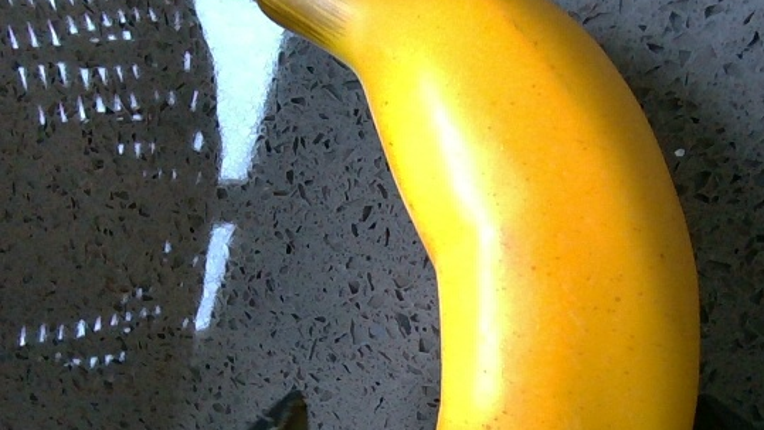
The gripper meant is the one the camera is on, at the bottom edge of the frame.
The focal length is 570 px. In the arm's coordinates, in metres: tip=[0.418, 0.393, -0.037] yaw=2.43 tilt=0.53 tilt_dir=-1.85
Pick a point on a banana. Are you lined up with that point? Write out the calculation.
Banana: pixel (533, 180)
Going straight down, the gripper lands at: (498, 410)
Offset right in the picture ≈ 0.008 m
Offset up in the picture ≈ 0.037 m
Picture right, in the arm's axes = (cos(yaw), sin(yaw)) = (cos(2.43), sin(2.43)) = (-0.757, 0.653)
Picture up, in the arm's axes = (-sin(yaw), cos(yaw)) = (-0.653, -0.757)
Move = offset right · picture right + offset up · picture up = 0.008 · (-0.757, 0.653) + 0.037 · (-0.653, -0.757) = (-0.030, -0.023) m
Target = tip + move = (0.418, 0.393) + (-0.030, -0.023) = (0.388, 0.370) m
Length of the move = √((-0.030)² + (-0.023)²) = 0.038 m
Lined up (within 0.02 m)? 0.038 ≥ 0.02, so no
